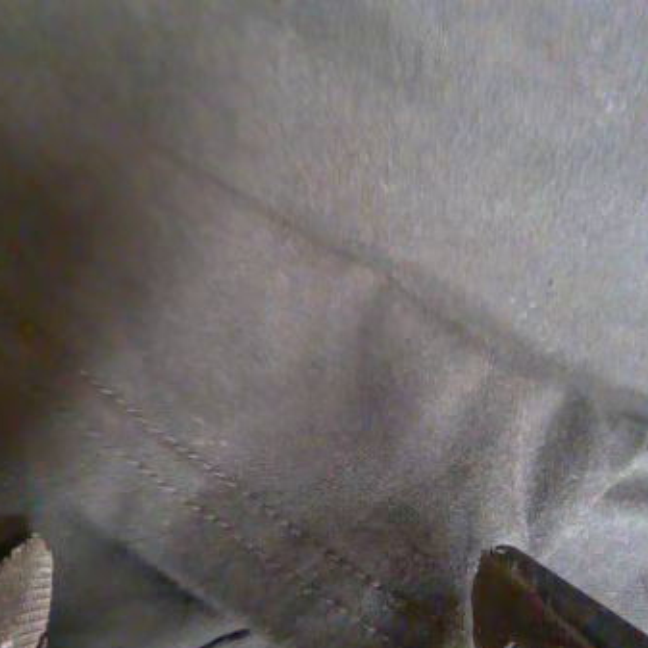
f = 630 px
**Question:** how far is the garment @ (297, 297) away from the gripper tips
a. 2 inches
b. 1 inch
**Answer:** a.

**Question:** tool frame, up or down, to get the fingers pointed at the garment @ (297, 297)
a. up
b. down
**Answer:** a.

